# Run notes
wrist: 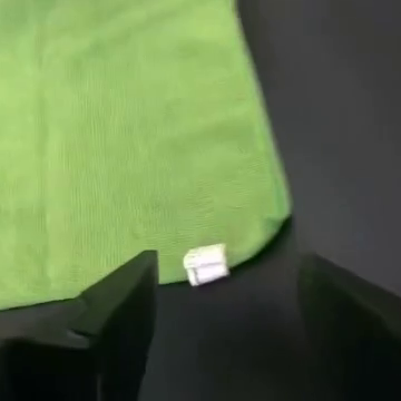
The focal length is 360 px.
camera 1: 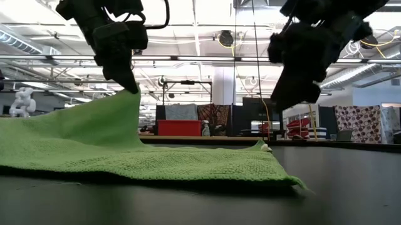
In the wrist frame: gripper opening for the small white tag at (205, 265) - 2.4 centimetres
